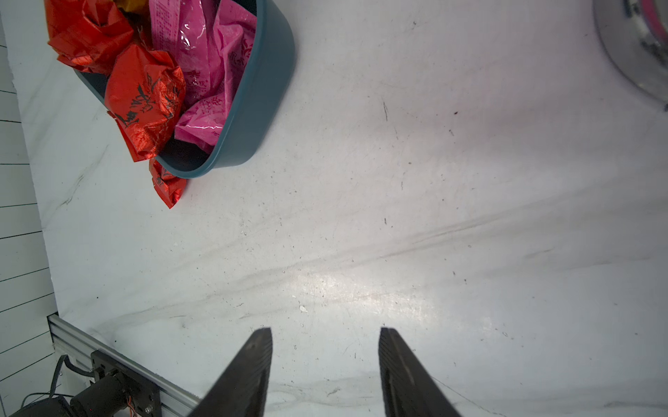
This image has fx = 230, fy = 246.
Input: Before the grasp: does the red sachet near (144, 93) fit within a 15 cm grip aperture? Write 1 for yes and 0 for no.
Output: 1
